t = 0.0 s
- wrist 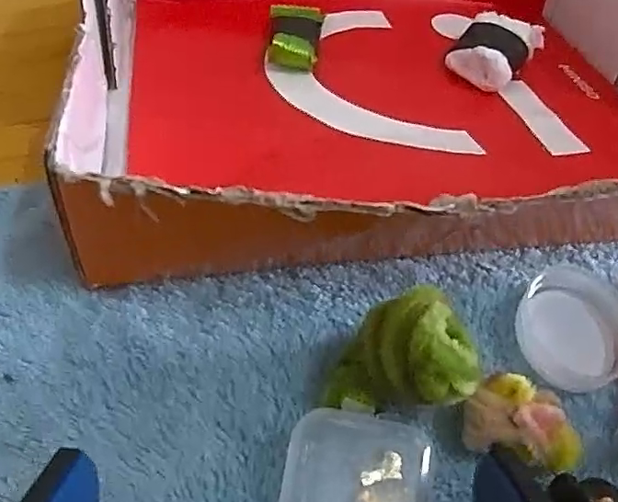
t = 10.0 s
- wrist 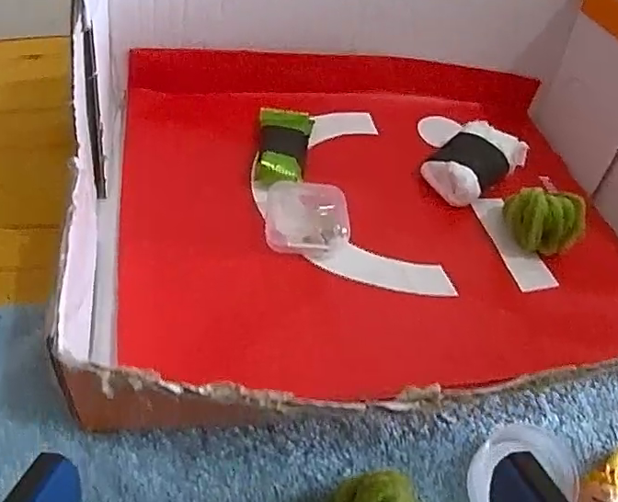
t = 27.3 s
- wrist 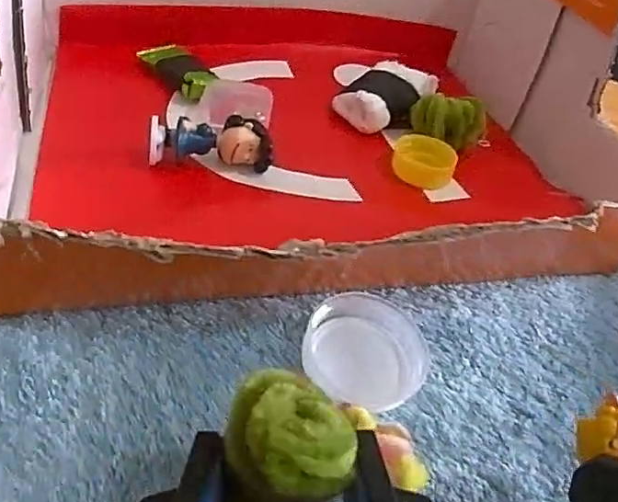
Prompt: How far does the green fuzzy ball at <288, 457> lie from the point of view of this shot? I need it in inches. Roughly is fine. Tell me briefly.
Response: About 4 inches from the camera.

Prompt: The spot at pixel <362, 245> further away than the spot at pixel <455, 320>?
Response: nope

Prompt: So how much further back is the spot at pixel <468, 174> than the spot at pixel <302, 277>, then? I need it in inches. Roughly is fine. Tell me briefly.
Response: That's about 4 inches.

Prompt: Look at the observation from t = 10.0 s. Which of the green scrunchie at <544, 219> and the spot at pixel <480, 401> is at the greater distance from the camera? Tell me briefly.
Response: My answer is the green scrunchie at <544, 219>.

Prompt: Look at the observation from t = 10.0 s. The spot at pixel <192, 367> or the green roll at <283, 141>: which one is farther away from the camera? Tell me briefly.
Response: The farther one is the green roll at <283, 141>.

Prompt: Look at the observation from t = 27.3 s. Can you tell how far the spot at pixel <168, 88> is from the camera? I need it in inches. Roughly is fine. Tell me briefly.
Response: The spot at pixel <168, 88> sits about 11 inches away.

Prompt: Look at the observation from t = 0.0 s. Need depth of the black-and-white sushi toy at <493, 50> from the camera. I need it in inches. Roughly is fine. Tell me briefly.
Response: About 10 inches.

